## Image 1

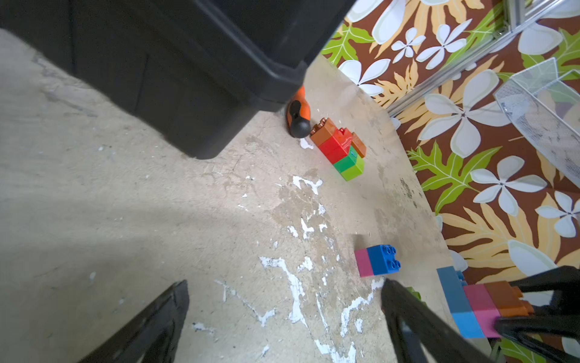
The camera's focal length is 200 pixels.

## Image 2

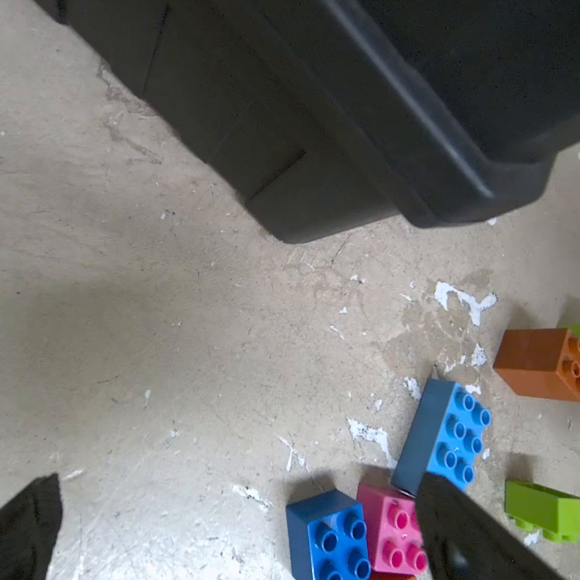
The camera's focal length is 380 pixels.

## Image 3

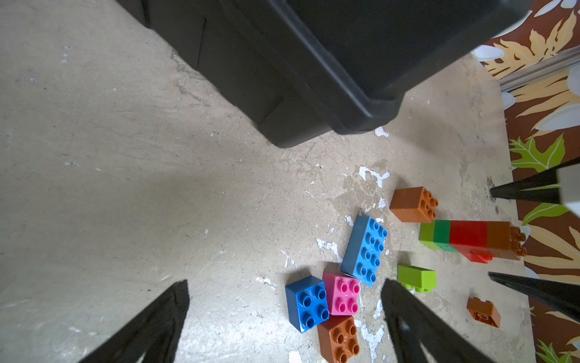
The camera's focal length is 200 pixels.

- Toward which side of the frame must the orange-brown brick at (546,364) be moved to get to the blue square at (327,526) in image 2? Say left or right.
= left
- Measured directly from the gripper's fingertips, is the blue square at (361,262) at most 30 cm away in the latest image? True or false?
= True.
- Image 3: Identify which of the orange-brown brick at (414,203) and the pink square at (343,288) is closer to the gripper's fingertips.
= pink square
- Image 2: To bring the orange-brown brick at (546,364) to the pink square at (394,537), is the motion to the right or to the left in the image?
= left
